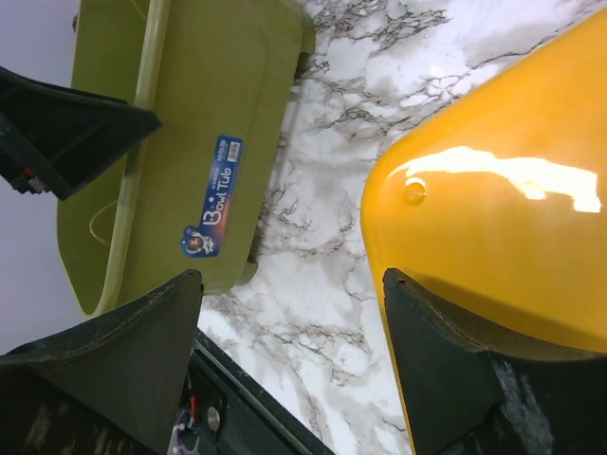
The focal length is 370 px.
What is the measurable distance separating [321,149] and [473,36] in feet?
0.527

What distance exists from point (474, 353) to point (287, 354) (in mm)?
346

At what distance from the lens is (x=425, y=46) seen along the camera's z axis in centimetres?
28.8

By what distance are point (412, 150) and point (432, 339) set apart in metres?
0.093

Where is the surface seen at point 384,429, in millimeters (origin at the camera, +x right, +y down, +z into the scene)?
(64, 163, 300)

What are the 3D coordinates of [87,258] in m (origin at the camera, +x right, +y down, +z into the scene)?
(-0.264, 0.035, 0.447)

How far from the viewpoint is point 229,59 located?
30.7 centimetres

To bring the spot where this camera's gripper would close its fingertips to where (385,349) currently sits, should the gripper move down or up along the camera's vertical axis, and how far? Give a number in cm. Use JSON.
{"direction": "down", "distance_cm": 7.8}

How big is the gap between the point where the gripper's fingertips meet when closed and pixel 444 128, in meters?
0.087

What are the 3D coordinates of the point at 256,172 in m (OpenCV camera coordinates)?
(-0.050, -0.058, 0.375)

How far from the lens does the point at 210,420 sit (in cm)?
49.3

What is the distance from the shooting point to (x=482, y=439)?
0.070 meters

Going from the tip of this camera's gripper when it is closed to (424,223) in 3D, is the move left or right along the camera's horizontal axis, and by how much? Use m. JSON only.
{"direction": "right", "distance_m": 0.054}

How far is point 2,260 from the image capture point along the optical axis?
0.600m

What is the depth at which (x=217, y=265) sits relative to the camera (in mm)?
377

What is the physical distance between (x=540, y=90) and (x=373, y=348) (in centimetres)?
24.0

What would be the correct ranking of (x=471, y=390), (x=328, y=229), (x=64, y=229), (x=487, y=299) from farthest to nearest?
(x=64, y=229) → (x=328, y=229) → (x=487, y=299) → (x=471, y=390)

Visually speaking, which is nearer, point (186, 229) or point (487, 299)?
point (487, 299)

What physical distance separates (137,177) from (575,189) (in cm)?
27.8

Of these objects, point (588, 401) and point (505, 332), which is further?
point (505, 332)

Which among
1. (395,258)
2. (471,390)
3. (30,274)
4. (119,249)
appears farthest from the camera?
(30,274)

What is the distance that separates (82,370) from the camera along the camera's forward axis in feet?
0.230

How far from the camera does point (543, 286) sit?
0.119 meters

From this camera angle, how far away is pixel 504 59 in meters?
0.244

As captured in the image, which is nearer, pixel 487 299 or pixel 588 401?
pixel 588 401

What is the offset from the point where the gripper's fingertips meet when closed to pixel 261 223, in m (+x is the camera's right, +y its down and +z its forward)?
(-0.046, -0.027, 0.288)
